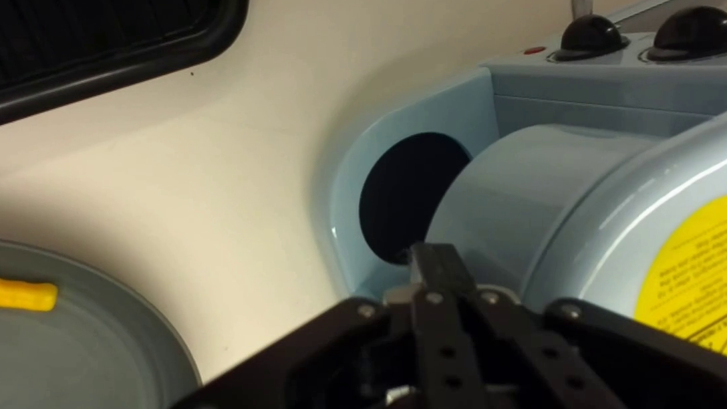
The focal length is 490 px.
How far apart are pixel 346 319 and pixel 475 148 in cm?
23.3

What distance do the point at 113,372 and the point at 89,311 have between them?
0.044m

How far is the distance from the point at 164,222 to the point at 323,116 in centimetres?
11.5

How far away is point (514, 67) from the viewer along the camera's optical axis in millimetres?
294

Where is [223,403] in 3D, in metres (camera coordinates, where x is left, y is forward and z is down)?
(0.026, 0.088, 0.036)

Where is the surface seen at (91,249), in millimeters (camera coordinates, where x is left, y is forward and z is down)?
(154, 270, 25)

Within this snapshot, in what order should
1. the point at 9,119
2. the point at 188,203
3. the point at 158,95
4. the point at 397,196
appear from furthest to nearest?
1. the point at 397,196
2. the point at 188,203
3. the point at 158,95
4. the point at 9,119

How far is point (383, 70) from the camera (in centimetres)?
31.7

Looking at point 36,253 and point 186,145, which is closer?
point 36,253

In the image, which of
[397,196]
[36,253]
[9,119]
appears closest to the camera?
[9,119]

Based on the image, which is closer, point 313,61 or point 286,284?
point 313,61

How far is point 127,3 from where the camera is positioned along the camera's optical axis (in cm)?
24.5

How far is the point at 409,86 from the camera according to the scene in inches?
12.93

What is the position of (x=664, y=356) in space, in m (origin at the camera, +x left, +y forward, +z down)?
(-0.063, 0.105, 0.032)

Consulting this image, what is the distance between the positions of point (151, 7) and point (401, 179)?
0.174 meters

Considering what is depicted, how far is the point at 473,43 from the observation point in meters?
0.340

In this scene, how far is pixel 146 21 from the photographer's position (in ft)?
0.822

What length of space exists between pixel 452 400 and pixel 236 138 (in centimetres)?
23.5

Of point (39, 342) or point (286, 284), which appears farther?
point (286, 284)

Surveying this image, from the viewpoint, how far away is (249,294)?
1.047 feet

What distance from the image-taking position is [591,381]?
3.57 inches

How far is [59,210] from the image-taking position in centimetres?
25.8

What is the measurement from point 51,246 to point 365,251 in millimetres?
183
